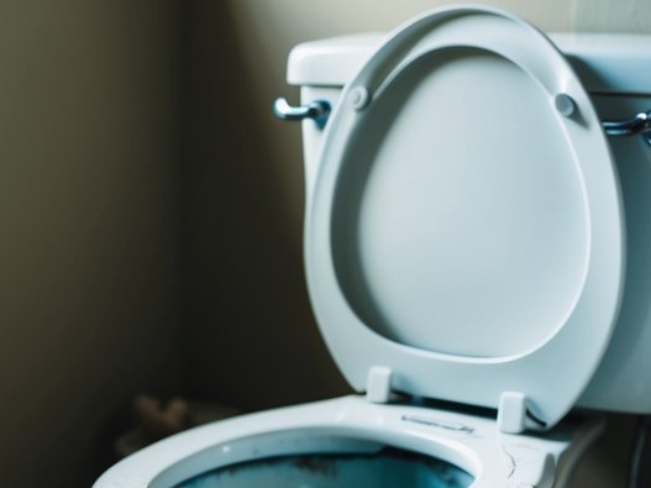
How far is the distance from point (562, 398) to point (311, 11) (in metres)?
0.69

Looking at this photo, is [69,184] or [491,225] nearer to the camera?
[491,225]

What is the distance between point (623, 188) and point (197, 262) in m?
0.81

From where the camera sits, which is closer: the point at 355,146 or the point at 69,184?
the point at 355,146

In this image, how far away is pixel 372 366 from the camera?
1.49 m

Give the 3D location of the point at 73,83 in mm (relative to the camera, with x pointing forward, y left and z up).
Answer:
(1793, 346, 221)

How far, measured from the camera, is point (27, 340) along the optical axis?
1.78 meters

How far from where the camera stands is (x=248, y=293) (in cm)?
192

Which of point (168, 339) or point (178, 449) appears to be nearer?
point (178, 449)

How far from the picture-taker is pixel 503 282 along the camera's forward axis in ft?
4.59

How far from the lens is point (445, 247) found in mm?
1432

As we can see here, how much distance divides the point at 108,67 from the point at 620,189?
81 centimetres

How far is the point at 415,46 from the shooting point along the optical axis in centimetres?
141

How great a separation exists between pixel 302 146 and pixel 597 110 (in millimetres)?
582

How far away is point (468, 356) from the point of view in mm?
1440

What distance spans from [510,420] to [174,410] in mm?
594

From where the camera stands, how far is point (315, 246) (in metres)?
1.50

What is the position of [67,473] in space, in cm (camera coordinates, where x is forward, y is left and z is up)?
(185, 37, -33)

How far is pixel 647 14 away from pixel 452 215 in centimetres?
32

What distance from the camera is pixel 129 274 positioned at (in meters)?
1.92

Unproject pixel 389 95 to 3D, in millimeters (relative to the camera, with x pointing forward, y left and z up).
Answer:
(1445, -69, 161)
